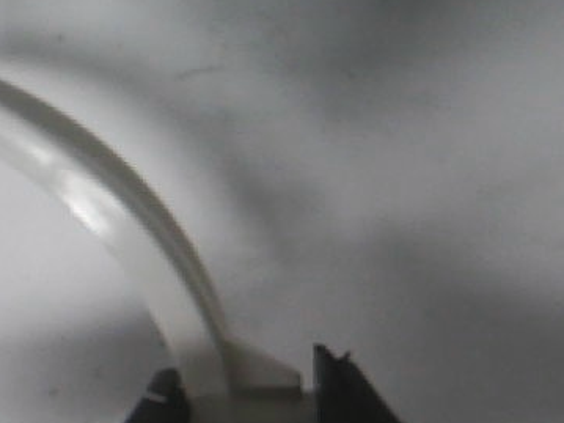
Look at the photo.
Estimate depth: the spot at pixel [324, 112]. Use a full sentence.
In camera coordinates, the spot at pixel [324, 112] has a depth of 15.2 centimeters.

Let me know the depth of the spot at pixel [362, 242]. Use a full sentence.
Looking through the camera, the spot at pixel [362, 242] is about 15.7 centimeters away.

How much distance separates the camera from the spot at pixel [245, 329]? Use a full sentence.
In camera coordinates, the spot at pixel [245, 329] has a depth of 15.9 centimeters.

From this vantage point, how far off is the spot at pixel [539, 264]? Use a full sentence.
The picture puts the spot at pixel [539, 264] at a depth of 15.9 centimeters.

